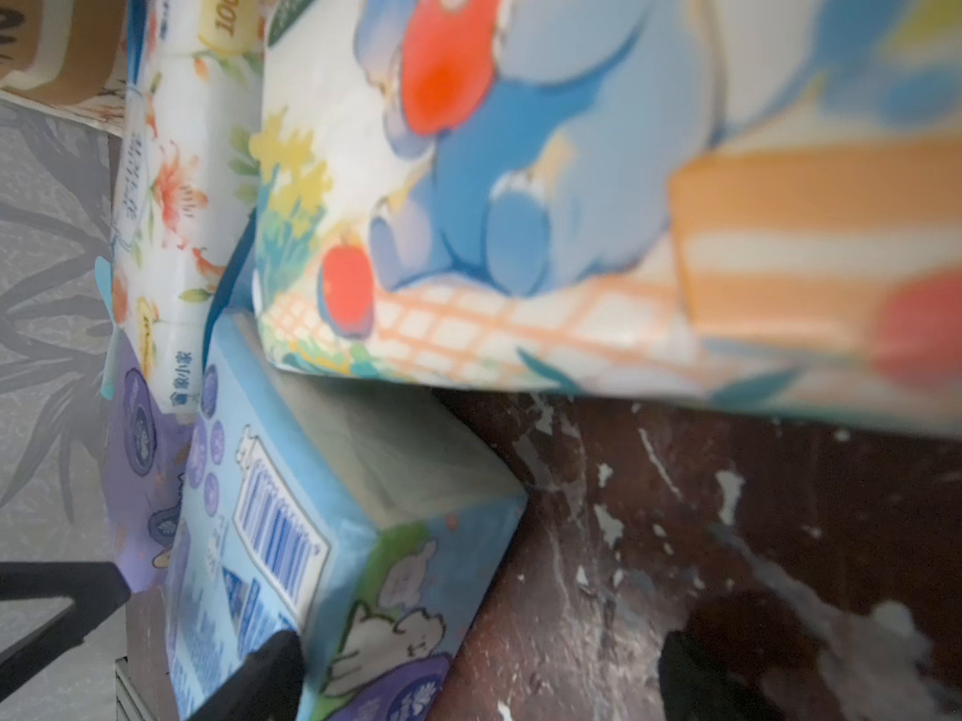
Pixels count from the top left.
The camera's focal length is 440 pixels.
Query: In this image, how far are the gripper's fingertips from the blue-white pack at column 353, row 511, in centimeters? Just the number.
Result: 3.9
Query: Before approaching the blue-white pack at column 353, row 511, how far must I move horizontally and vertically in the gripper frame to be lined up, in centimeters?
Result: left by 2.5; up by 2.9
